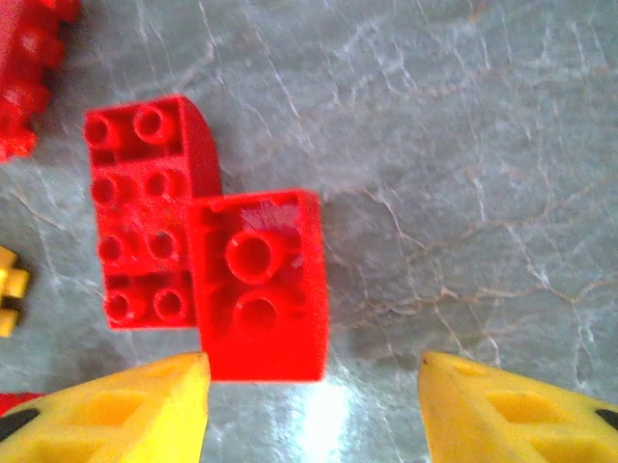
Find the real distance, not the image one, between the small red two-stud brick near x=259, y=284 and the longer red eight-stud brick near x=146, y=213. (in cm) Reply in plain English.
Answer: ~3.7 centimeters
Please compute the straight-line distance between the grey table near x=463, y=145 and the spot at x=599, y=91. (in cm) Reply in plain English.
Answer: Approximately 3.5 centimeters.
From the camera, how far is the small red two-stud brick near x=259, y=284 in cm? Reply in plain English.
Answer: Roughly 9.8 centimeters.
